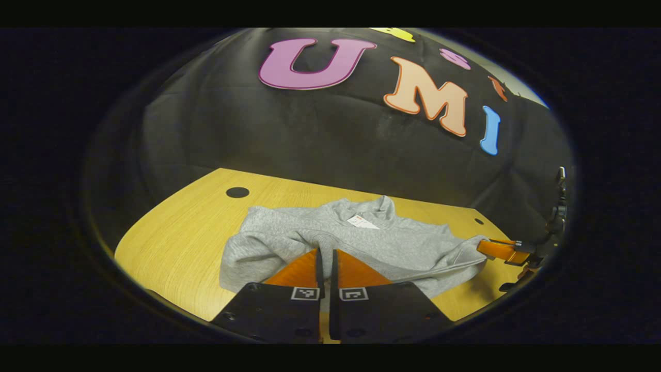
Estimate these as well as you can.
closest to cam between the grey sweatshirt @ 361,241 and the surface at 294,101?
the grey sweatshirt @ 361,241

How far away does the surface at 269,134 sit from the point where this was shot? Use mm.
approx. 380 millimetres

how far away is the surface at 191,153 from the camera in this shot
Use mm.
approx. 363 millimetres

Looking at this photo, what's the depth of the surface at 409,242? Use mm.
approx. 289 millimetres

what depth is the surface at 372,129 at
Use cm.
approx. 40.1 centimetres

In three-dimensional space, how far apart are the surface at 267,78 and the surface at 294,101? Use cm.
approx. 10.2 centimetres

